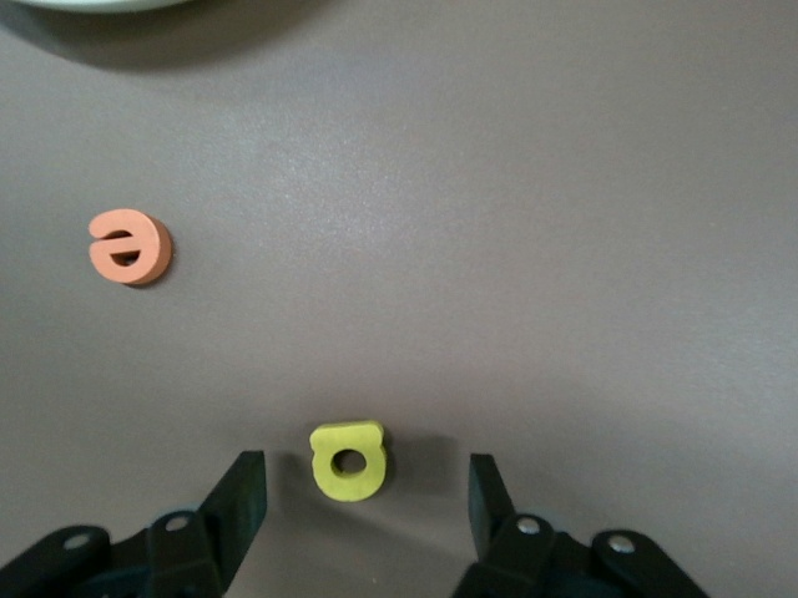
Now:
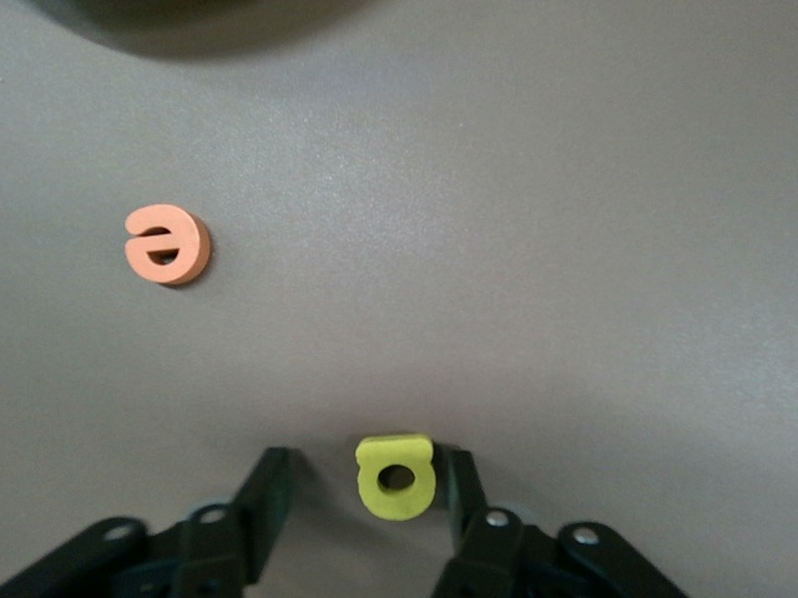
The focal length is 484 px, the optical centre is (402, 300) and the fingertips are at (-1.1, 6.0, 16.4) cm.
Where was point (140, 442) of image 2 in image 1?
[109, 436]
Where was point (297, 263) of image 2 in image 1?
[253, 262]
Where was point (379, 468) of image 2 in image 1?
[332, 452]
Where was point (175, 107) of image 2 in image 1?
[134, 116]
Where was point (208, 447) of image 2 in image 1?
[176, 437]
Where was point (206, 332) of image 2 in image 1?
[169, 328]
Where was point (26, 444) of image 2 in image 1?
[1, 439]
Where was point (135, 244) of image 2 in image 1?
[98, 247]
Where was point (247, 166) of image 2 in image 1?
[204, 171]
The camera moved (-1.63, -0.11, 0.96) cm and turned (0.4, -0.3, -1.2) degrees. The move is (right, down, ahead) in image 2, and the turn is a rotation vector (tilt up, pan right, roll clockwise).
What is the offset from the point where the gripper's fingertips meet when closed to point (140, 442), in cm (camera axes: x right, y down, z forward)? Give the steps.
Match in image 1: (109, 436)
Lens distortion: small
Corrected for the turn = (109, 436) rotated by (-0.4, 0.3, 1.2) degrees = (109, 433)
Parallax in x = 109 − 140 = -31 px
Pixels from centre = 109 − 402 = -293 px
Depth = (focal length × move right − pixels from centre × move ahead) ÷ parallax = (484 × (-1.63) − (-293) × 0.96) ÷ (-31) = (-788.92 − (-281.28)) ÷ (-31) = -507.64 ÷ (-31) = 16.4 cm
Right of the camera ≈ -9.0 cm
Down from the camera ≈ 4.9 cm
Offset = (right, down, depth) − fingertips = (-9.0, 4.9, 16.4) − (-1.1, 6.0, 16.4) = (-7.9, -1.1, 0.0) cm
Between the fingers? no
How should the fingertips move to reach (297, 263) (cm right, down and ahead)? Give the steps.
Match in image 1: (253, 262)
Lens distortion: small
Corrected for the turn = (253, 262) rotated by (-0.4, 0.3, 1.2) degrees = (257, 262)
Parallax in x = 257 − 297 = -40 px
Pixels from centre = 257 − 402 = -145 px
Depth = (focal length × move right − pixels from centre × move ahead) ÷ parallax = (484 × (-1.63) − (-145) × 0.96) ÷ (-40) = (-788.92 − (-139.2)) ÷ (-40) = -649.72 ÷ (-40) = 16.2 cm
Right of the camera = (x − centre x) × depth ÷ focal length = (297 − 402) × 16.2 ÷ 484 = -3.5 cm
Down from the camera = (y − centre y) × depth ÷ focal length = (263 − 300) × 16.2 ÷ 484 = -1.2 cm
Offset = (right, down, depth) − fingertips = (-3.5, -1.2, 16.2) − (-1.1, 6.0, 16.4) = (-2.4, -7.2, -0.2) cm
Between the fingers? no
